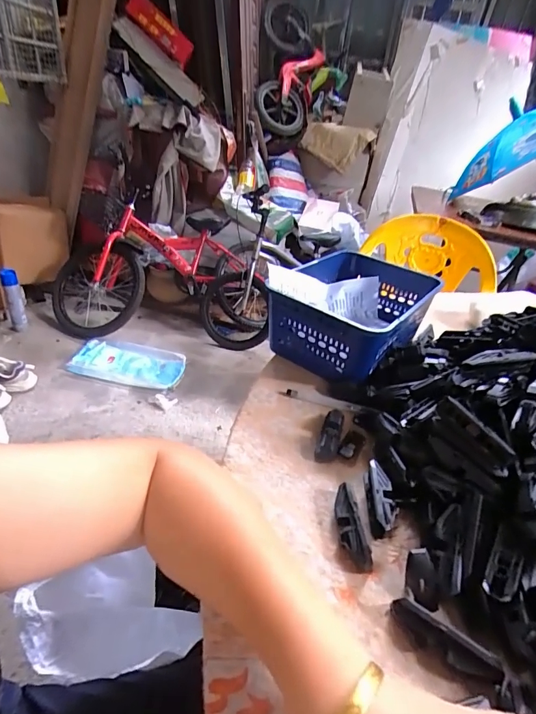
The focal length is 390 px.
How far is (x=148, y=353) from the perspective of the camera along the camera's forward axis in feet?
5.667

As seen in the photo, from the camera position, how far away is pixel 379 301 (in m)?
0.658

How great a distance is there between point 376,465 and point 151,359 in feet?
4.813

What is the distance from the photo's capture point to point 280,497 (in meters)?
0.356

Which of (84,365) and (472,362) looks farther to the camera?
(84,365)

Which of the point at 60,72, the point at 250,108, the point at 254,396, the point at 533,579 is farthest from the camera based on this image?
the point at 250,108

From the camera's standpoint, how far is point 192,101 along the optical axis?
1.557 meters

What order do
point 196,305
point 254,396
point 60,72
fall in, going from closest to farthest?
point 254,396, point 60,72, point 196,305

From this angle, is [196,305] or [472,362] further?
[196,305]

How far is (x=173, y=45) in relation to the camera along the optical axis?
1306mm

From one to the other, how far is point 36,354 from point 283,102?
6.225 feet

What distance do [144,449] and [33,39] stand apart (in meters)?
1.586

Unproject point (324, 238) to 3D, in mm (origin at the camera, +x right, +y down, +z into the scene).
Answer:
(320, -667, 2209)

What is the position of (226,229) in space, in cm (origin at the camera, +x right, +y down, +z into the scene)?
(-21.5, -66.1, 204.5)

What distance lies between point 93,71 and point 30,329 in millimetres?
1063

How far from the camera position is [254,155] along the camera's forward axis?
199.4cm

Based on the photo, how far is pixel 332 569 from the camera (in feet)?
1.012

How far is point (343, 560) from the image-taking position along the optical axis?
0.315 meters

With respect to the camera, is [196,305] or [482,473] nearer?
[482,473]

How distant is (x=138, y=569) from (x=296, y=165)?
2.465m

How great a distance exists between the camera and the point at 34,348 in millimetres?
1669

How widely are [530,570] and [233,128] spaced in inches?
76.37

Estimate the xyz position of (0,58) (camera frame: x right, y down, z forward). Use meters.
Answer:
(-0.813, -0.906, 1.194)
